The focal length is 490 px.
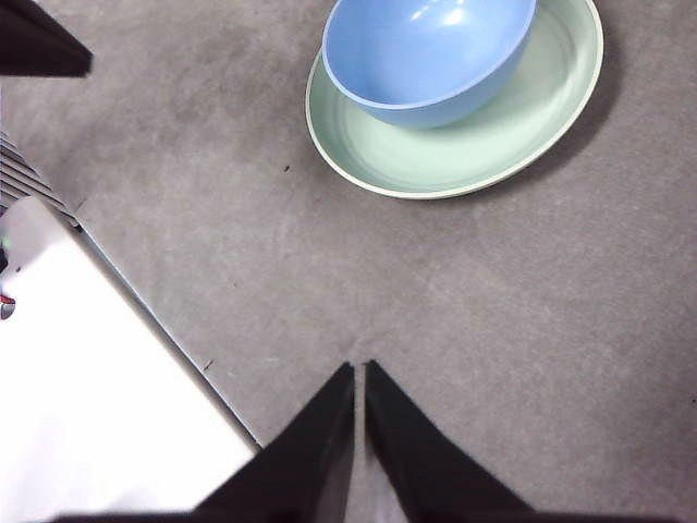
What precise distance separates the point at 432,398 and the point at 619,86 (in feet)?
0.735

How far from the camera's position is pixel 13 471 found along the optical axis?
0.364 m

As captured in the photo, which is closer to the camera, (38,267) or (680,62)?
(680,62)

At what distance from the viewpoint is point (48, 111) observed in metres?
0.516

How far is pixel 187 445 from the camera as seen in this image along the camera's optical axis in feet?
1.052

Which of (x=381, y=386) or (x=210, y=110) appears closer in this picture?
(x=381, y=386)

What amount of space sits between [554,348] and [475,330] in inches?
1.70

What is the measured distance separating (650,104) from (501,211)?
0.356 feet

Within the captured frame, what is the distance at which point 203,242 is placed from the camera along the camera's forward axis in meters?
0.381

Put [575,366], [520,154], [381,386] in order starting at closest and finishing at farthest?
[381,386]
[575,366]
[520,154]

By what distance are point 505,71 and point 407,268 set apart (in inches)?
5.08

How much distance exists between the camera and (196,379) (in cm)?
33.8

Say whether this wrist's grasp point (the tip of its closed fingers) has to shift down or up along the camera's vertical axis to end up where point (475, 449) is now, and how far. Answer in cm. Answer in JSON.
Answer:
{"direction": "down", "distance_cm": 7.2}

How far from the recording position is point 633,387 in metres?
0.250

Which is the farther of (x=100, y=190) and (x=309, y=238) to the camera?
(x=100, y=190)

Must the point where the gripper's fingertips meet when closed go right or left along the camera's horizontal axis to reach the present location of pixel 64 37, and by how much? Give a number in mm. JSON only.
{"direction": "left", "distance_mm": 119}

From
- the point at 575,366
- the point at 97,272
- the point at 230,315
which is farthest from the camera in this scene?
the point at 97,272

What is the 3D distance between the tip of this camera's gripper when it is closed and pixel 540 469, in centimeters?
17.6

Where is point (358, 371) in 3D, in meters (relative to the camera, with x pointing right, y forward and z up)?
(0.001, 0.303, -0.069)

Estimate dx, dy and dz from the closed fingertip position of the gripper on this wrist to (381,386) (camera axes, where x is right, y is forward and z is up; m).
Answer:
(0.004, -0.018, 0.002)

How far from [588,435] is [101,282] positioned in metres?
0.363

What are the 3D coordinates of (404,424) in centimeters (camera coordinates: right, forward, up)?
(0.9, 8.9, -3.0)

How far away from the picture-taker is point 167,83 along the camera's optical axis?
18.24 inches

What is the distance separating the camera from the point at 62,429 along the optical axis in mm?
361

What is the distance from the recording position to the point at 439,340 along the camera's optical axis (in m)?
0.292

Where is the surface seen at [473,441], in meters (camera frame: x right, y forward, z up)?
(0.063, 0.267, -0.099)

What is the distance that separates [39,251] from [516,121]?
0.411 meters
